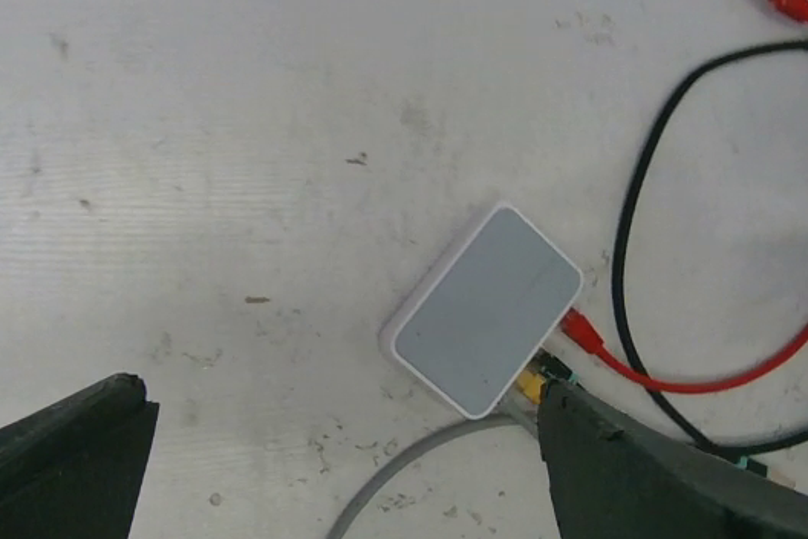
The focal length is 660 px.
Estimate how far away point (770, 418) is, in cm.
43.3
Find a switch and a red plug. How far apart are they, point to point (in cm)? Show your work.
Switch: at (485, 308), depth ≈ 35.4 cm
Red plug: at (583, 334), depth ≈ 37.6 cm
Offset across the image ≈ 6.2 cm
Depth offset = 37.6 - 35.4 = 2.2 cm
Distance = √(offset across the image² + depth offset²) = √(6.2² + 2.2²) = 6.6 cm
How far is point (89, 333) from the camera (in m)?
0.334
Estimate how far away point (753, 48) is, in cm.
40.0
